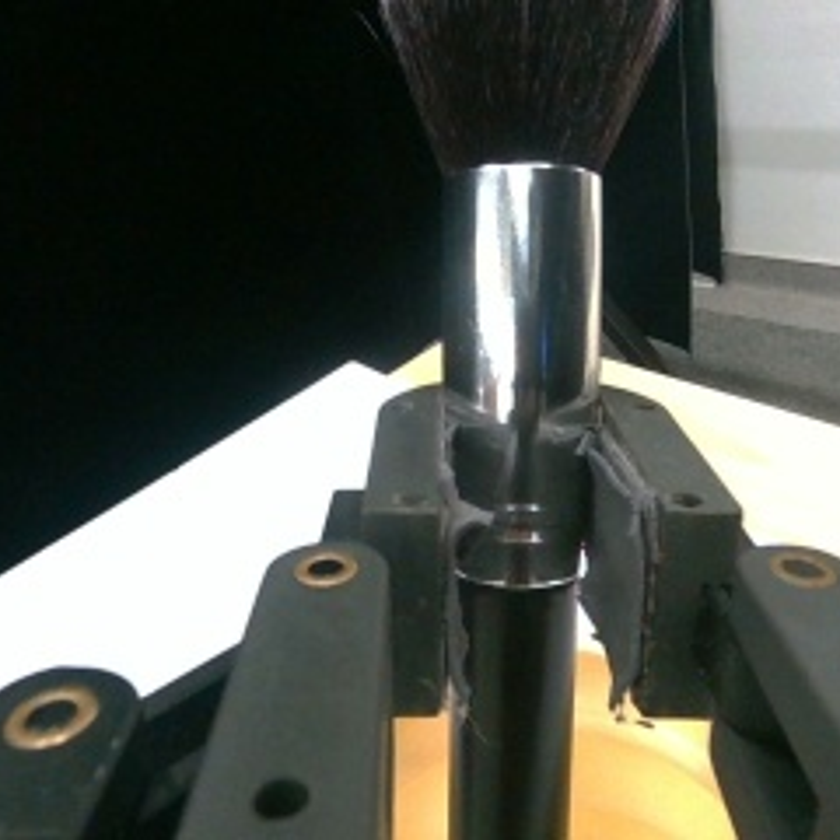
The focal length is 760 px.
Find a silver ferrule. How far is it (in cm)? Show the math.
Pixel: (523, 208)
Edges: (523, 166), (523, 421)
Apparent size = 421 − 166 = 255 px
Physical size ≈ 3.0 cm
Distance from the camera = focal length × physical size / apparent size = 760 × 3.0 / 255 = 8.9 cm
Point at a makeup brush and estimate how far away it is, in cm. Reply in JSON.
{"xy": [526, 68], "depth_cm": 8.3}
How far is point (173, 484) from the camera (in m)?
0.400
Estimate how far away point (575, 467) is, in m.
0.093
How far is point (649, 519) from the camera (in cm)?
7.7
